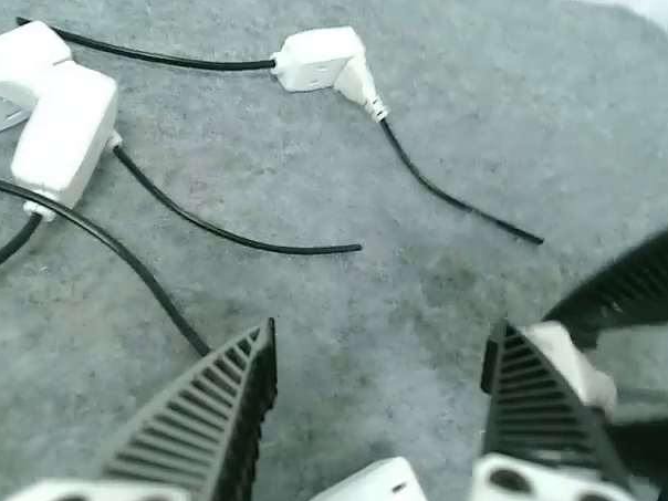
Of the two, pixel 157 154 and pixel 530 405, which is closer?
pixel 530 405

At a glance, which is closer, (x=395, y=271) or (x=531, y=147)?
(x=395, y=271)

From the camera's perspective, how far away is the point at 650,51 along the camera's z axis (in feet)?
1.897

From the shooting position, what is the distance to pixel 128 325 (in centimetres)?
18.9

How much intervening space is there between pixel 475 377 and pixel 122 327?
0.160 metres

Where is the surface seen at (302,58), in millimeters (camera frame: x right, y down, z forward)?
(-17, -106, 276)

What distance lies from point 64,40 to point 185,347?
0.567 ft

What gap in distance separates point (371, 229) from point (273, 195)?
5.5 cm

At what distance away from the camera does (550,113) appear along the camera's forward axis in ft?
1.342

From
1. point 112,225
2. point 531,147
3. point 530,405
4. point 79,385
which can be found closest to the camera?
point 530,405

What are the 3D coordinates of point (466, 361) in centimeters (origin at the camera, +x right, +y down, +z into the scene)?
(6.4, 5.4, 24.4)

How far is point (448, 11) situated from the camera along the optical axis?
431mm

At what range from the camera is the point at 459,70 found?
1.272 ft

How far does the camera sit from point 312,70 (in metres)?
0.285

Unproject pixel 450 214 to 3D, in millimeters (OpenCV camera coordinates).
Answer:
(69, -22, 295)

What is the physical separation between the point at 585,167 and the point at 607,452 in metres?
0.360

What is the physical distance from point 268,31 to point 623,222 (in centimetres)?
28.3

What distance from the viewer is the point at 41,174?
16.9 cm

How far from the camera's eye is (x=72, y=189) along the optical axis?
0.586 feet

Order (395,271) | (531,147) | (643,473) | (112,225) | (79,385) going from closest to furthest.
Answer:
(643,473)
(79,385)
(112,225)
(395,271)
(531,147)

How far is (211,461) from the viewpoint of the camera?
7.8 centimetres

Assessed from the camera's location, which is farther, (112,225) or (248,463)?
(112,225)
